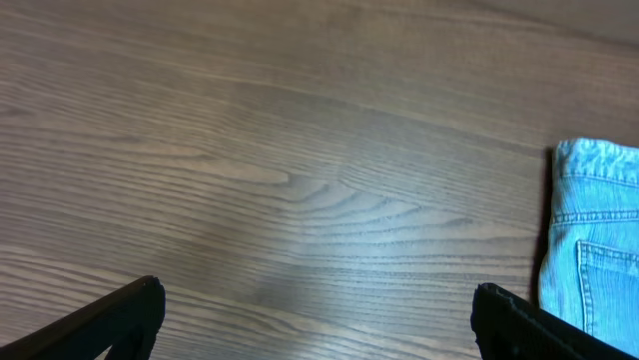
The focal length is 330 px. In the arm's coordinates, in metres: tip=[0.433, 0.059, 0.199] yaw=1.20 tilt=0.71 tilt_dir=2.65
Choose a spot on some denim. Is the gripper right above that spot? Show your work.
Denim: pixel (589, 276)
Going straight down, the gripper lands at: (296, 272)
Offset right in the image ≈ 0.276 m
Offset up in the image ≈ -0.003 m
Image right, in the arm's axes = (cos(yaw), sin(yaw)) = (cos(1.20), sin(1.20)) = (0.362, 0.932)
Image up, in the arm's axes = (-sin(yaw), cos(yaw)) = (-0.932, 0.362)
Move = offset right · image right + offset up · image up = 0.276 · (0.362, 0.932) + (-0.003) · (-0.932, 0.362) = (0.103, 0.256) m
Goal = tip + move = (0.433, 0.059) + (0.103, 0.256) = (0.536, 0.315) m
Length of the move = √(0.103² + 0.256²) = 0.276 m
Lined up (within 0.02 m)? 0.276 ≥ 0.02, so no
